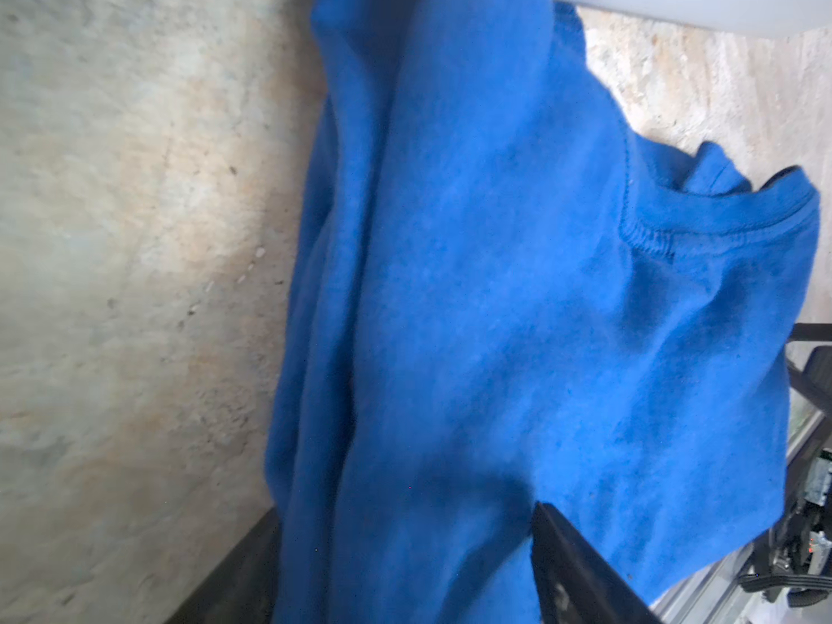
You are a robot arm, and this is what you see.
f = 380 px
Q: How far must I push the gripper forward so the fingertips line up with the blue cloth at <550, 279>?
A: 2.5 cm
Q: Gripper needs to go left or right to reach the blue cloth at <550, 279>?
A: Right
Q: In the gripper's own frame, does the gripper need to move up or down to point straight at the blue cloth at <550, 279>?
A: Up
